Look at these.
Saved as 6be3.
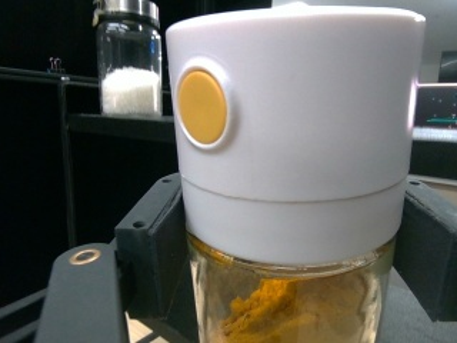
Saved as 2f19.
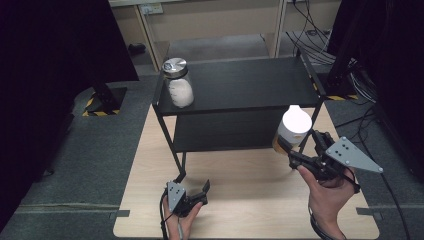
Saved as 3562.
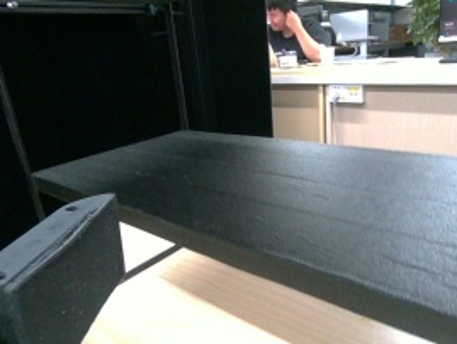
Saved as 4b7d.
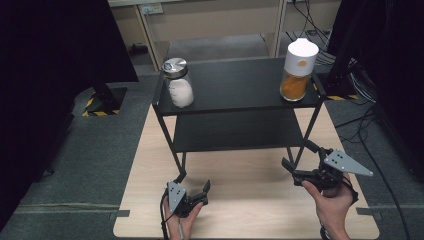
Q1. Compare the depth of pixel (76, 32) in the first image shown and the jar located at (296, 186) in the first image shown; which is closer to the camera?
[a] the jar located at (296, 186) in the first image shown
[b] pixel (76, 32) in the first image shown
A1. a

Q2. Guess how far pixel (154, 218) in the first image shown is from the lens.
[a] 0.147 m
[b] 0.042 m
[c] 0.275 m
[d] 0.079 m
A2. d

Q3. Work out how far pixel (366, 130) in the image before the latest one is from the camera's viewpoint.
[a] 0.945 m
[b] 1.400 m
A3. b

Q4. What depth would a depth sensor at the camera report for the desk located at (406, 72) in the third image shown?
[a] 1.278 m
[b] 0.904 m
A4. a

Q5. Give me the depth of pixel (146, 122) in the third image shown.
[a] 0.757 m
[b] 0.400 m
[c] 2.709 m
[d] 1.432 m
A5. d

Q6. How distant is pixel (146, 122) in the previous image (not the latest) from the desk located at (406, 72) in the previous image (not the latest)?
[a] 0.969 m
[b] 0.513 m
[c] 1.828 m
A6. a

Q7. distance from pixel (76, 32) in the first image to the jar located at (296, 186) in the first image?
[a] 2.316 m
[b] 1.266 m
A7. b

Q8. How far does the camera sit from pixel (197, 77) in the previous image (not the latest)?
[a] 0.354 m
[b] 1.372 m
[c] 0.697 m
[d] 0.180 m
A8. b

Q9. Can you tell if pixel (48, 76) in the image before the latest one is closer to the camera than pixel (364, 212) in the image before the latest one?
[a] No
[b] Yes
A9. a

